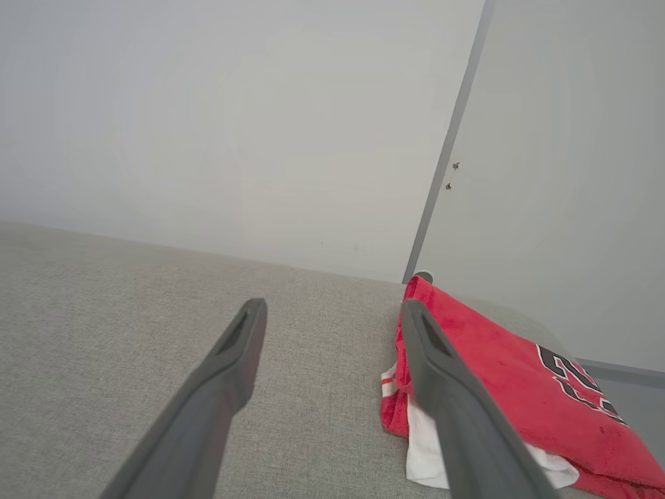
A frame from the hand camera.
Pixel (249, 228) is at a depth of 24.2 inches.
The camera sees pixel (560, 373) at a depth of 13.1 inches.
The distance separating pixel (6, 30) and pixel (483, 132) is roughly 30.4 inches.
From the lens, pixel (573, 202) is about 26.2 inches away.
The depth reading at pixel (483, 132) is 24.3 inches.
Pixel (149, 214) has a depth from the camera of 23.6 inches.
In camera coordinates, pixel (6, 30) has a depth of 18.3 inches.
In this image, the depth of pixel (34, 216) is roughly 23.5 inches.
